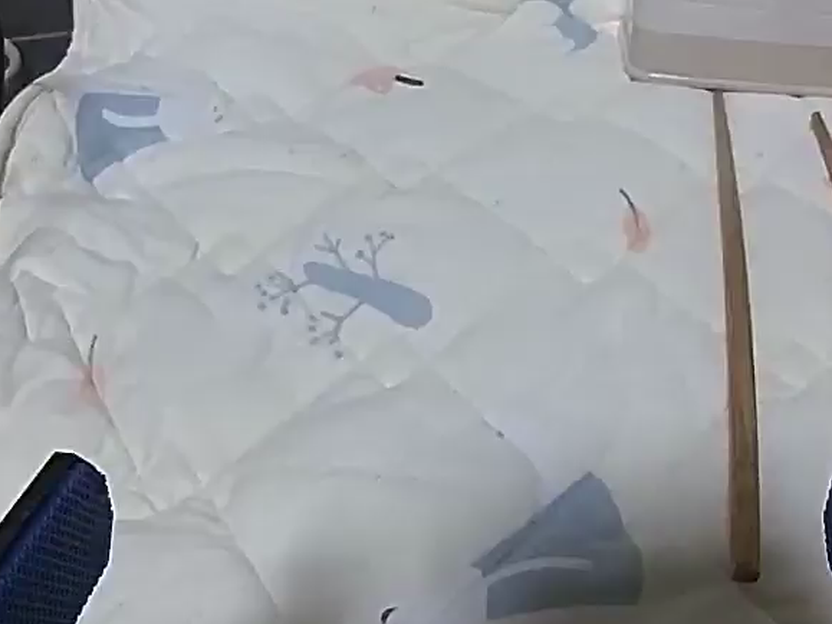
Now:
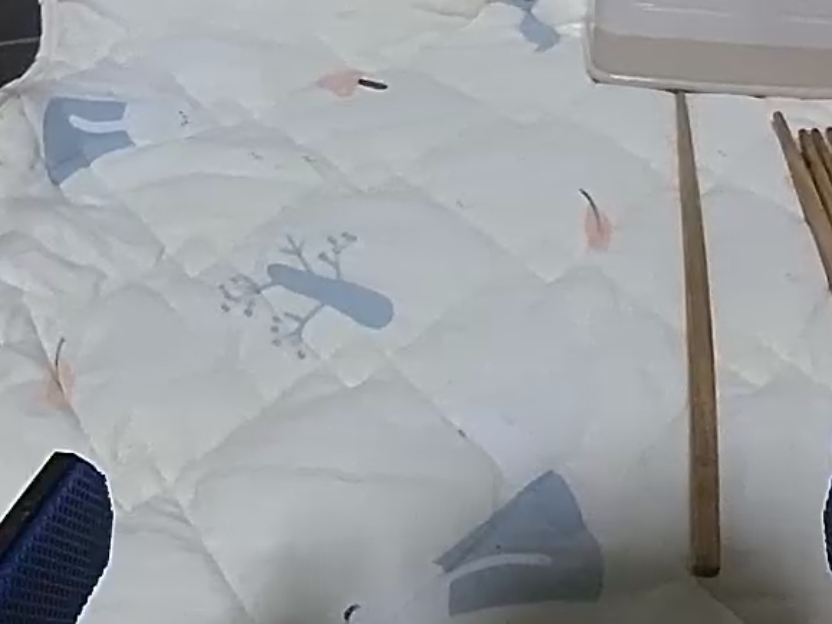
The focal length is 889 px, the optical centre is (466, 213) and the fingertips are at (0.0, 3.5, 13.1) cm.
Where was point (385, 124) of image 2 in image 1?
[422, 121]
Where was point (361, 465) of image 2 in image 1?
[398, 466]
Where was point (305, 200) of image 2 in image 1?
[341, 198]
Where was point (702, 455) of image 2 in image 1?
[742, 459]
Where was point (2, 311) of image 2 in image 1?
[34, 307]
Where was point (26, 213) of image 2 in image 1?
[59, 209]
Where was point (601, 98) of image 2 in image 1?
[639, 97]
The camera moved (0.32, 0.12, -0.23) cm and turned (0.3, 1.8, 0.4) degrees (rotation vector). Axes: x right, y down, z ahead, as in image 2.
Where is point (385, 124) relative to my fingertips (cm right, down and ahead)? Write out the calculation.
Match in image 1: (422, 121)
Lens distortion: small
Without the rotation = (422, 121) rotated by (-0.3, -1.8, -0.4) degrees = (393, 126)
Disparity in x = 393 - 385 = 8 px, too small to triangulate
Depth: about 36.6 cm
Right of the camera = (x - centre x) * depth / focal length = (385 - 466) * 36.6 / 889 = -3.3 cm
Down from the camera = (y - centre y) * depth / focal length = (124 - 213) * 36.6 / 889 = -3.7 cm
Offset = (right, down, depth) - fingertips = (-3.3, -3.7, 36.6) - (0.0, 3.5, 13.1) = (-3.3, -7.2, 23.5) cm
Would the fingertips close on that exact spot? no
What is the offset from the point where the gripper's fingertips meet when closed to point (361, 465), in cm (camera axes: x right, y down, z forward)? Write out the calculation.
Match in image 1: (398, 466)
Lens distortion: small
Without the rotation = (398, 466) rotated by (-0.3, -1.8, -0.4) degrees = (372, 472)
Disparity in x = 372 - 361 = 11 px
Pixels from centre = 372 - 466 = -94 px
Depth = (focal length * move right - pixels from centre * move ahead) / disparity = (889 * 0.32 - (-94) * (-0.23)) / 11 = (284.48 - 21.62) / 11 = 262.86 / 11 = 23.9 cm
Right of the camera: about -2.9 cm
Down from the camera: about 7.0 cm
Offset = (right, down, depth) - fingertips = (-2.9, 7.0, 23.9) - (0.0, 3.5, 13.1) = (-2.9, 3.5, 10.8) cm
Would the fingertips close on that exact spot? no
